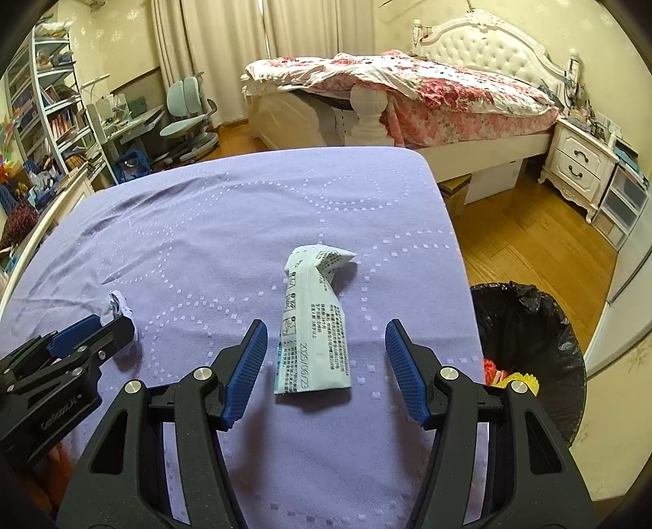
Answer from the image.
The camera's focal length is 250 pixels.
Of pixel (203, 356) and pixel (398, 178), the one in front from the camera's view is pixel (203, 356).
For pixel (402, 133) versus pixel (322, 55), the deeper object is pixel (322, 55).
Pixel (457, 388) lies at roughly 65 millimetres from the camera.
Relative to the camera, pixel (364, 88) sits at a depth of 462 millimetres.
